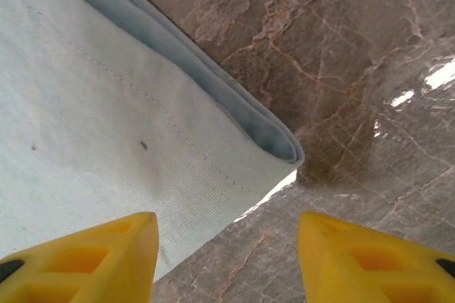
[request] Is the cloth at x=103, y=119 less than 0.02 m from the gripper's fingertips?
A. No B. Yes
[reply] A. No
